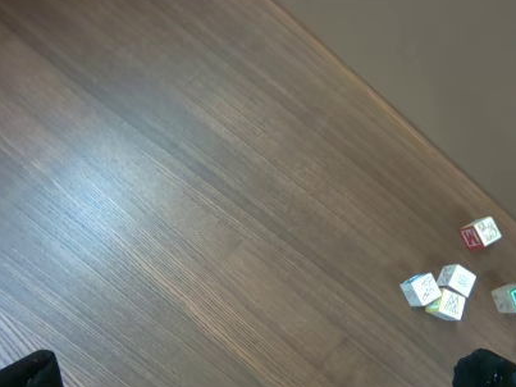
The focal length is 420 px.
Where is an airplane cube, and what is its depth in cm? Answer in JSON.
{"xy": [457, 277], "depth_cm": 50.2}
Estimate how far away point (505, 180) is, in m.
0.549
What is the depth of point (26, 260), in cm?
43.5
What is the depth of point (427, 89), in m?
0.528
